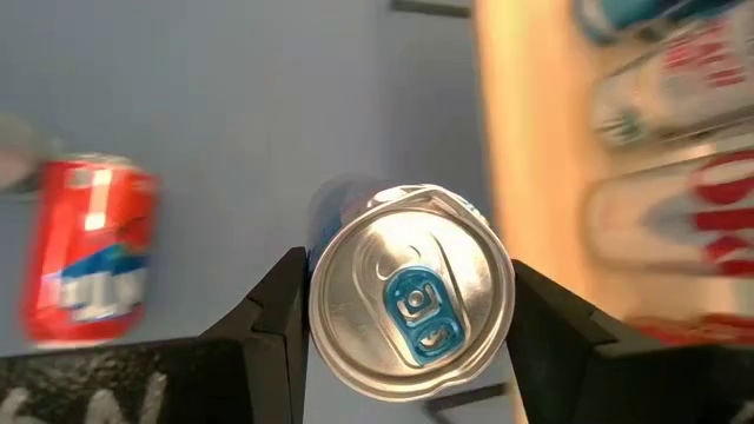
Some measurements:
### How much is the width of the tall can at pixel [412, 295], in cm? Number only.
4.8

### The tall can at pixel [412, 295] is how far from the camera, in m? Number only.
0.101

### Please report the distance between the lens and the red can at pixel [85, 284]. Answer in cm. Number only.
24.4

